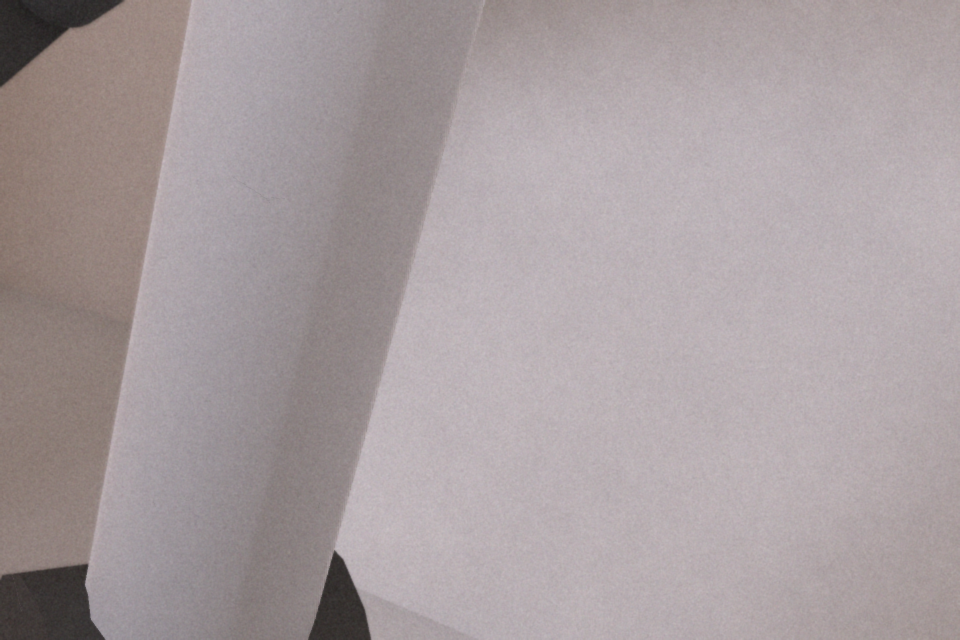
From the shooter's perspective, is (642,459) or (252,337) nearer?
(252,337)

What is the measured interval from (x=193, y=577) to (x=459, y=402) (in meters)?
0.34

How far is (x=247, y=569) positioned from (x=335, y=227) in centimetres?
9.7

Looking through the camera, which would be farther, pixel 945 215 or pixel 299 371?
pixel 945 215

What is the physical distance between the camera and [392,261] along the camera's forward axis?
47.5 cm

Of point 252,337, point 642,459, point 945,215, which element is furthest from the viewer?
point 642,459

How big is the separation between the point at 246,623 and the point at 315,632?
3.8 centimetres

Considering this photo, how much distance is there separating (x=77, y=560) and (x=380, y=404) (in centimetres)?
228.2

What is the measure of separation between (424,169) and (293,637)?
13.8 centimetres

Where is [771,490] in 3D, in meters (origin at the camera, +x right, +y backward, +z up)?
(0.096, -0.769, -0.056)

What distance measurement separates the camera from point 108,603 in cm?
53.9

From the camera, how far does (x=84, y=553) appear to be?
3106 millimetres

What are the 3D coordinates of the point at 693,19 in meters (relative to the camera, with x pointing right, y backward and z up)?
(0.069, -0.750, 0.097)

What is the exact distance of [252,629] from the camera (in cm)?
53.2

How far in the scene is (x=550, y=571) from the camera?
33.01 inches

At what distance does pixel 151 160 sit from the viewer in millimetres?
3891

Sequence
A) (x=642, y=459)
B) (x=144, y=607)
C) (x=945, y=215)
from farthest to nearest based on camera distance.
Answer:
(x=642, y=459), (x=945, y=215), (x=144, y=607)

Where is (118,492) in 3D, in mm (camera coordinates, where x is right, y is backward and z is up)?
(-81, -521, -39)

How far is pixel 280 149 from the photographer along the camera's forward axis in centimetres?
44.5

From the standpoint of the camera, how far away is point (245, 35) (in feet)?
1.43

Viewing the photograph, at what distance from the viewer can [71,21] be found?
74.2 centimetres

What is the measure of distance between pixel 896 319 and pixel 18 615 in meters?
0.30
